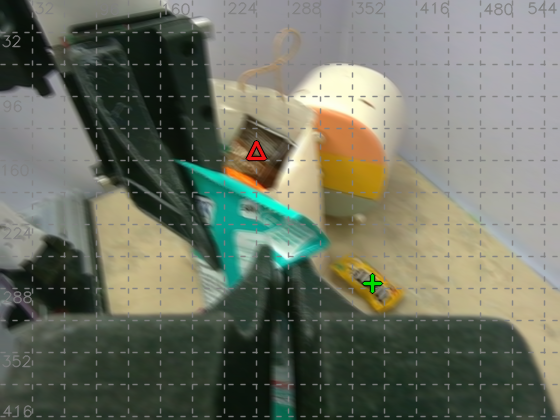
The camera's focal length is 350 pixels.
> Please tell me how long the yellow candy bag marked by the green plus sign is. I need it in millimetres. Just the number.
113
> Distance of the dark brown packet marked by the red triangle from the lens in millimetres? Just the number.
553
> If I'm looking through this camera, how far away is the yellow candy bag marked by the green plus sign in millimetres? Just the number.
577
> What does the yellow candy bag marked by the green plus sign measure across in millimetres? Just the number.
51
